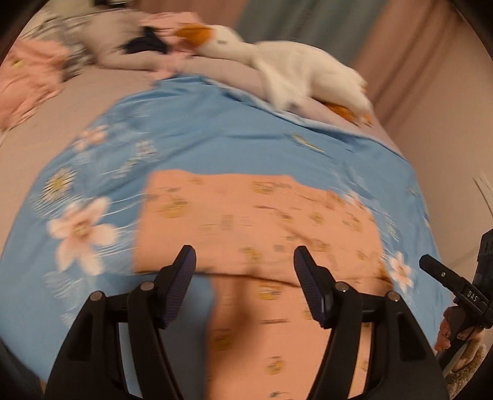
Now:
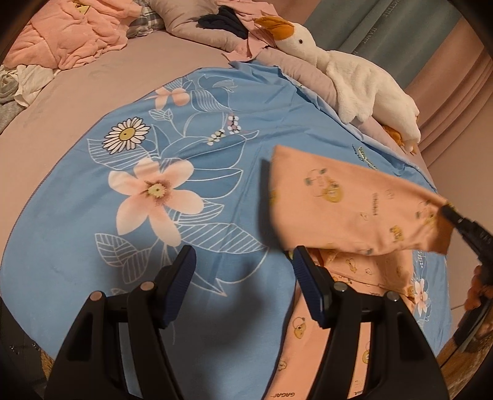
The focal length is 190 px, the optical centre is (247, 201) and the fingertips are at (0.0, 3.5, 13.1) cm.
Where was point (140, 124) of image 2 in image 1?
[69, 171]
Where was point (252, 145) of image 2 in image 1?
[163, 165]
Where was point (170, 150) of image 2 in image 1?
[93, 189]
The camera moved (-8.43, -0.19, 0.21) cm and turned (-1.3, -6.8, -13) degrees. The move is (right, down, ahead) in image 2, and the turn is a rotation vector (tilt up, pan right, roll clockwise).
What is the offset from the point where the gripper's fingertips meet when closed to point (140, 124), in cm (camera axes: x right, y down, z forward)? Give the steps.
In image 1: (69, 171)
Lens distortion: too large to triangulate
Estimated depth ≈ 21.0 cm
Right of the camera ≈ -14.3 cm
Down from the camera ≈ -10.4 cm
From the fingertips = (right, down, depth) - fingertips = (-14.3, -10.4, 21.0) - (0.0, 3.5, 13.1) = (-14.3, -13.9, 7.9) cm
Would the fingertips close on that exact spot? no
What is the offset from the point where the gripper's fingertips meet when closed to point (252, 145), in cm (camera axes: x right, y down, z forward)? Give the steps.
In image 1: (163, 165)
Lens distortion: too large to triangulate
Estimated depth ≈ 26.6 cm
Right of the camera ≈ 0.8 cm
Down from the camera ≈ -8.1 cm
From the fingertips = (right, down, depth) - fingertips = (0.8, -8.1, 26.6) - (0.0, 3.5, 13.1) = (0.8, -11.6, 13.5) cm
Would the fingertips close on that exact spot? no
